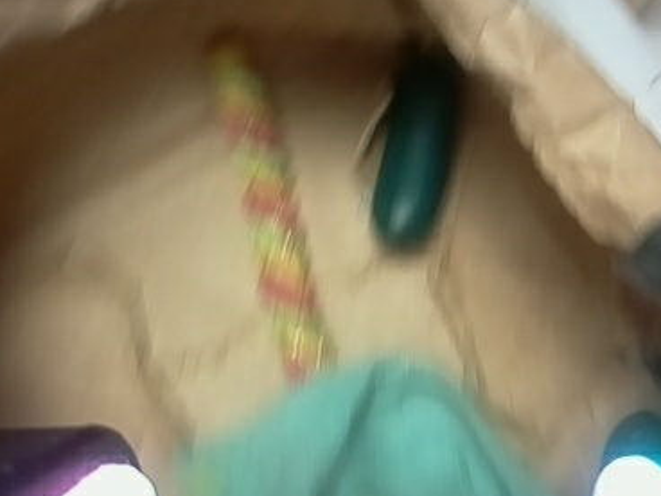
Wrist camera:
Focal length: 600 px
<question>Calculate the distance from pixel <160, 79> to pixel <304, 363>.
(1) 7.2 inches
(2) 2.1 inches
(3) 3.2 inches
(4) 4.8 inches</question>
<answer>(4)</answer>
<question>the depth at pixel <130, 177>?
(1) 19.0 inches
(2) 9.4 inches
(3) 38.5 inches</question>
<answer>(2)</answer>
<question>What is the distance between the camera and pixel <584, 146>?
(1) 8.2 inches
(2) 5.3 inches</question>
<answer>(2)</answer>
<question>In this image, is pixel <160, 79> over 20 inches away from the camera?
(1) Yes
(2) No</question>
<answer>(2)</answer>
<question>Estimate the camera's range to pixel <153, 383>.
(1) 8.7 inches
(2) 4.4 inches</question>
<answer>(1)</answer>
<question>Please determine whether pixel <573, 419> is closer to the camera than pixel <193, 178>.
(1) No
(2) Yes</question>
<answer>(2)</answer>
